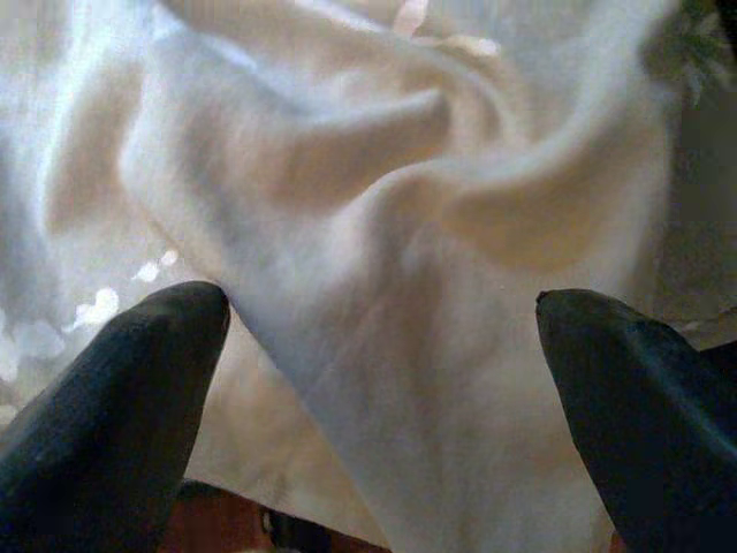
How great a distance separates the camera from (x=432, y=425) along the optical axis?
109 millimetres

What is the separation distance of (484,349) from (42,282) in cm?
11.4

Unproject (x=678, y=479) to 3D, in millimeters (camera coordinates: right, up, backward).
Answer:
(41, -28, -62)

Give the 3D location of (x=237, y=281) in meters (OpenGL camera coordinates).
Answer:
(-0.029, -0.002, -0.102)

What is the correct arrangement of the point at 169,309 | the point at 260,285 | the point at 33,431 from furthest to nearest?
1. the point at 260,285
2. the point at 169,309
3. the point at 33,431

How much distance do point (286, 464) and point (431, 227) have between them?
69 mm

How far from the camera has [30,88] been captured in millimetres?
122

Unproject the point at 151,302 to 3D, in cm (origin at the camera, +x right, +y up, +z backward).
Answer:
(-3.9, -0.6, -8.3)

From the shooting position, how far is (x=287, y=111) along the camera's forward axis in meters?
0.114

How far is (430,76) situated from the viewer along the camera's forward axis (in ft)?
0.427

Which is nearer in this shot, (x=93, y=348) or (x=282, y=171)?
(x=93, y=348)

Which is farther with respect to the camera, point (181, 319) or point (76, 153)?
point (76, 153)

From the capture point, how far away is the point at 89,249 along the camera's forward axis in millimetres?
116

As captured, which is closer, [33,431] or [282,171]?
[33,431]

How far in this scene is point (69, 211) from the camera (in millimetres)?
116

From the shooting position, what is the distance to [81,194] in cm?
11.6

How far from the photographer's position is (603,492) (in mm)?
80

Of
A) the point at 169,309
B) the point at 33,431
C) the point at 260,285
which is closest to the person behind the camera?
the point at 33,431

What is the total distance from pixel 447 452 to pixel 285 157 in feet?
0.259

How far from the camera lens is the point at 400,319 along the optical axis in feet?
0.382

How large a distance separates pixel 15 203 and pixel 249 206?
0.214 ft

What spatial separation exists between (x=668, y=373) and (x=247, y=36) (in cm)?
12.0
